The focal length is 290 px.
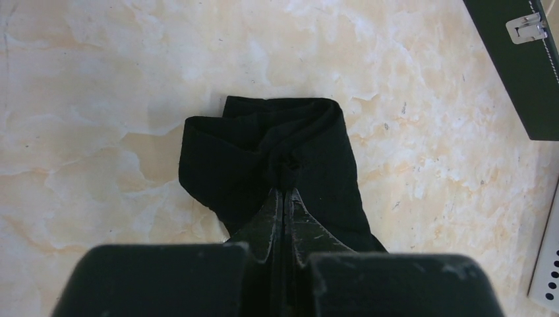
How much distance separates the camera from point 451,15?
0.257 meters

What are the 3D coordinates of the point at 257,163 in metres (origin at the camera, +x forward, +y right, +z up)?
(0.157, -0.015, -0.003)

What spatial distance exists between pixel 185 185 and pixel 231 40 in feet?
0.281

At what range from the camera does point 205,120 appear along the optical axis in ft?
0.508

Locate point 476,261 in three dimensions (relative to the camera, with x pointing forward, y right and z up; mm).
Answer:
(323, 221, -118)

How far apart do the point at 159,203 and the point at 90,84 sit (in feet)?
0.217

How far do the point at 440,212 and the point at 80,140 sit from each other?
29.4 centimetres

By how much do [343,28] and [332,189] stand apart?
113 millimetres

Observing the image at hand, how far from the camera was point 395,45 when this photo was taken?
0.741ft

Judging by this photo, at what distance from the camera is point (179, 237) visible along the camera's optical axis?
0.519 ft

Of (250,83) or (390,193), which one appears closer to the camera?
(250,83)

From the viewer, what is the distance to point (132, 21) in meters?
0.137

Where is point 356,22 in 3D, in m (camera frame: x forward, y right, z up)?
(0.205, 0.053, 0.098)

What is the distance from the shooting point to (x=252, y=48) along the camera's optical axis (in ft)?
0.553

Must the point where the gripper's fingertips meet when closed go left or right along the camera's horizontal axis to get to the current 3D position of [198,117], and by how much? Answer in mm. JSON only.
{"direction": "left", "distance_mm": 47}

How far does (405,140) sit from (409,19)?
0.098 metres

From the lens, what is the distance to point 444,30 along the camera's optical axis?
254 millimetres

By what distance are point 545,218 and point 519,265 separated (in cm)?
8.7

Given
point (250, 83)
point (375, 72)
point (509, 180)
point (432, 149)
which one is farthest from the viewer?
point (509, 180)

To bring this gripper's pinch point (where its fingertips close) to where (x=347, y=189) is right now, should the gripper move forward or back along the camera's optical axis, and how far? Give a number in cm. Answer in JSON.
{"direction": "forward", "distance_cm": 5.3}

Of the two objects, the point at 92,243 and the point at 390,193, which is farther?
the point at 390,193

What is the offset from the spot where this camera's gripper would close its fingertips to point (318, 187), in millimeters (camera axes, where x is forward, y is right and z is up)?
(40, 23, 0)

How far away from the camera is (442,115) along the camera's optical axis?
0.867 ft

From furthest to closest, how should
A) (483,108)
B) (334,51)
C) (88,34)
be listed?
(483,108)
(334,51)
(88,34)

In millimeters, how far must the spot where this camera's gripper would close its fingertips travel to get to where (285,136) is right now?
39

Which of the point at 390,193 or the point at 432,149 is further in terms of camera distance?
the point at 432,149

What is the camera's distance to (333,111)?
0.607 feet
